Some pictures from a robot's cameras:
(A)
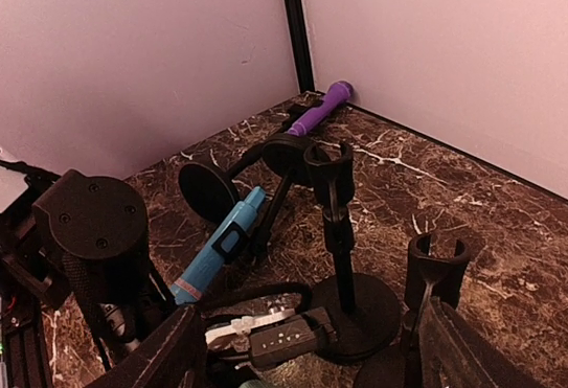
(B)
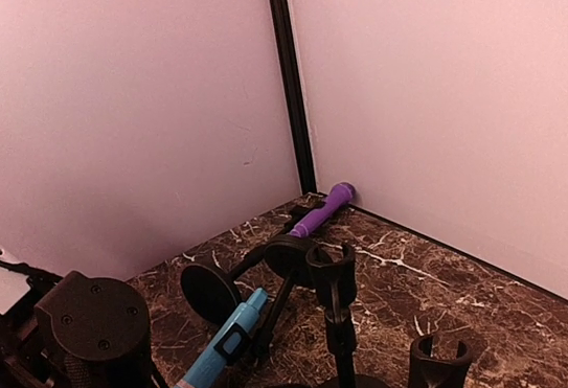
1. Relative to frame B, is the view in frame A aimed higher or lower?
lower
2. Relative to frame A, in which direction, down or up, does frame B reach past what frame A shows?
up
